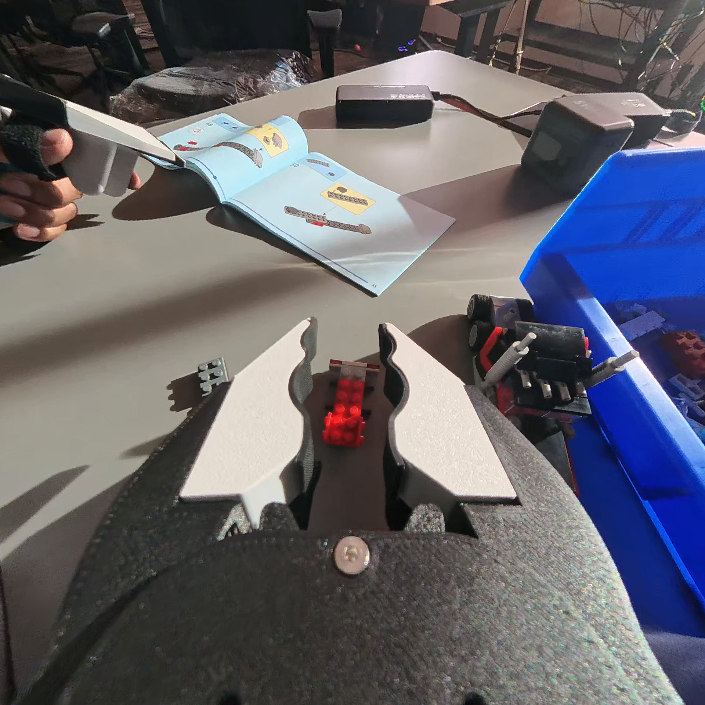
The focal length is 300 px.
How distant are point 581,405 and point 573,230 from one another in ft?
0.352

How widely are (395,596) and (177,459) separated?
55 millimetres

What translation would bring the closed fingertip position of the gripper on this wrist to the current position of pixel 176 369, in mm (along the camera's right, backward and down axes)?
(-117, -46, 26)

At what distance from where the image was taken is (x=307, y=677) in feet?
0.126

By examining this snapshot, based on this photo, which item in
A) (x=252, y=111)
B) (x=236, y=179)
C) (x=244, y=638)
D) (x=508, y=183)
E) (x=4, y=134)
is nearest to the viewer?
(x=244, y=638)

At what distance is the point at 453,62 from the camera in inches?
20.72

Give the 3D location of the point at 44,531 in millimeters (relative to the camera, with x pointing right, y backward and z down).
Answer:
(-155, -149, 90)

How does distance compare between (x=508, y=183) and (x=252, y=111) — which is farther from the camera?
(x=252, y=111)

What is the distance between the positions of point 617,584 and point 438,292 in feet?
0.672

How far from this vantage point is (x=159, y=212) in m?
0.293

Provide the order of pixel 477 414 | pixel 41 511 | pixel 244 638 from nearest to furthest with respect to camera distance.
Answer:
pixel 244 638 → pixel 477 414 → pixel 41 511

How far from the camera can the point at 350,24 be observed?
3.187 feet

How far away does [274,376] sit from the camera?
9.7 cm

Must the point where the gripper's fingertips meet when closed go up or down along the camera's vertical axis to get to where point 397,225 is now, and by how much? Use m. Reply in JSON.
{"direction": "up", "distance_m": 0.106}

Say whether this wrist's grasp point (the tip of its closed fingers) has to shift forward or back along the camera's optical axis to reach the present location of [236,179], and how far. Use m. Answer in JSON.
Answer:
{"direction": "forward", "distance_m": 0.144}

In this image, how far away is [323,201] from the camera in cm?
29.8

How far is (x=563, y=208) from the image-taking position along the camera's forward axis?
294 mm

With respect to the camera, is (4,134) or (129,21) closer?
(4,134)

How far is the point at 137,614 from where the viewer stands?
1.70 inches

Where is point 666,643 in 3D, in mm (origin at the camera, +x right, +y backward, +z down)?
(134, -126, 124)

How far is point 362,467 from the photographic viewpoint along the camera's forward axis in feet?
0.541

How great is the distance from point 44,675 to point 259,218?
0.296m

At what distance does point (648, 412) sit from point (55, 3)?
3696 mm

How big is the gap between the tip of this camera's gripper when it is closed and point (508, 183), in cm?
29.0

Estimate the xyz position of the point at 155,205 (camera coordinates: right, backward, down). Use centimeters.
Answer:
(-19.9, -29.8, -14.8)

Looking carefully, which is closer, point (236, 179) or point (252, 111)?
point (236, 179)

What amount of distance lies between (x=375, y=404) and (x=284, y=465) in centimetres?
12.0
